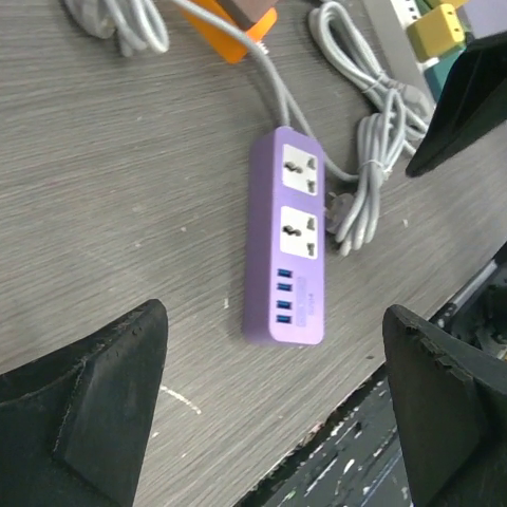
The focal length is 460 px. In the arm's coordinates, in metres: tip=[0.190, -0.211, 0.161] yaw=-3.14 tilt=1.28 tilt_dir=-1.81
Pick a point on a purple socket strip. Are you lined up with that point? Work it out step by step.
Purple socket strip: pixel (285, 226)
Spot straight below the gripper: (115, 352)
Error right in the image ≈ 0.098 m
Error up in the image ≈ 0.091 m
Image right, in the arm's axes = (cos(yaw), sin(yaw)) = (cos(-3.14), sin(-3.14)) = (-1.000, -0.002)
Image up, in the arm's axes = (-sin(yaw), cos(yaw)) = (0.002, -1.000)
Move = error right × image right + error up × image up = 0.098 × (-1.000, -0.002) + 0.091 × (0.002, -1.000) = (-0.098, -0.091) m
New position = tip + move = (0.190, -0.211) + (-0.098, -0.091) = (0.092, -0.302) m
Distance to move = √((-0.098)² + (-0.091)²) = 0.134 m
Lined up (within 0.02 m)? 0.134 ≥ 0.02, so no
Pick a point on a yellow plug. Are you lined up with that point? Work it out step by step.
Yellow plug: pixel (434, 32)
Spot straight below the gripper: (115, 352)
Error right in the image ≈ 0.262 m
Error up in the image ≈ 0.333 m
Image right, in the arm's axes = (cos(yaw), sin(yaw)) = (cos(-3.14), sin(-3.14)) = (-1.000, -0.002)
Image up, in the arm's axes = (-sin(yaw), cos(yaw)) = (0.002, -1.000)
Move = error right × image right + error up × image up = 0.262 × (-1.000, -0.002) + 0.333 × (0.002, -1.000) = (-0.261, -0.334) m
New position = tip + move = (0.190, -0.211) + (-0.261, -0.334) = (-0.071, -0.545) m
Distance to move = √((-0.261)² + (-0.334)²) = 0.424 m
Lined up (within 0.02 m)? 0.424 ≥ 0.02, so no
